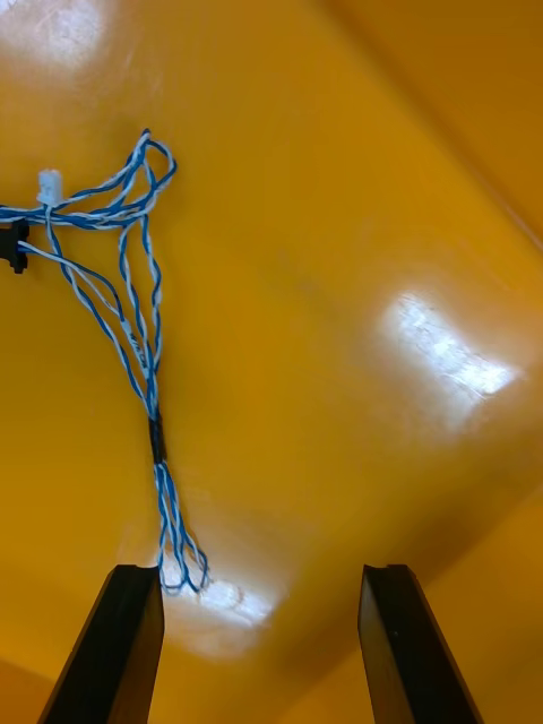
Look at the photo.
the point at [496, 348] camera depth (cm): 16.6
depth excess of the point at [171, 675] over the point at [246, 391] (cm): 4.2
more distant of the point at [324, 618] / the point at [276, 151]: point at [324, 618]
depth at the point at [334, 393] (cm): 16.4
depth of the point at [354, 226] (cm): 14.6
